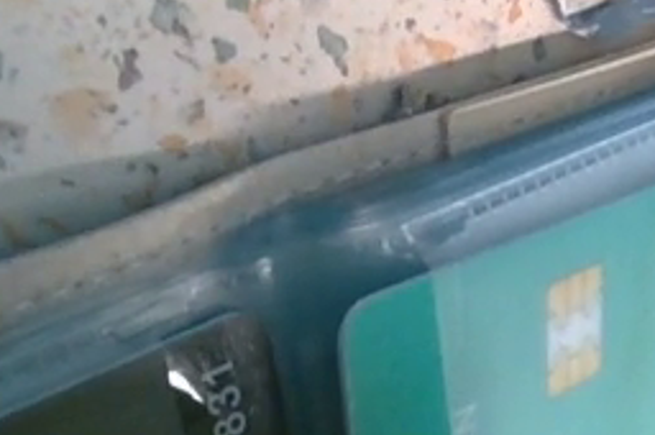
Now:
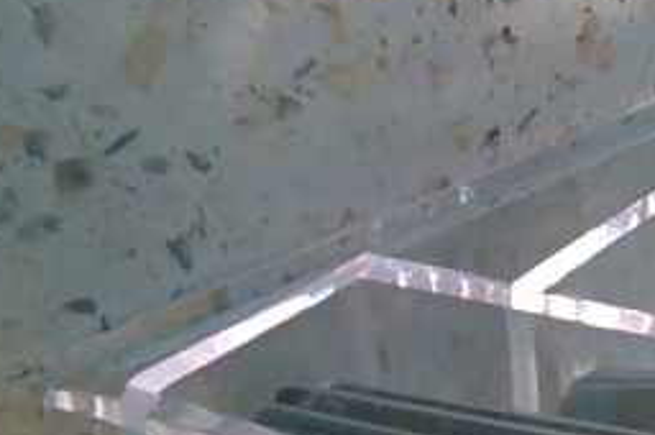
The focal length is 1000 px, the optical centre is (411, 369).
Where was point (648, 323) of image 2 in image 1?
out of view
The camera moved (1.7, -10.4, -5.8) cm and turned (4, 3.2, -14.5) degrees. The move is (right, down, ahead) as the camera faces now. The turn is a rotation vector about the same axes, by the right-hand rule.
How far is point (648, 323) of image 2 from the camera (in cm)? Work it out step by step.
Same point in image 1: out of view, so can't triangulate
Estimated depth ~ 9.7 cm
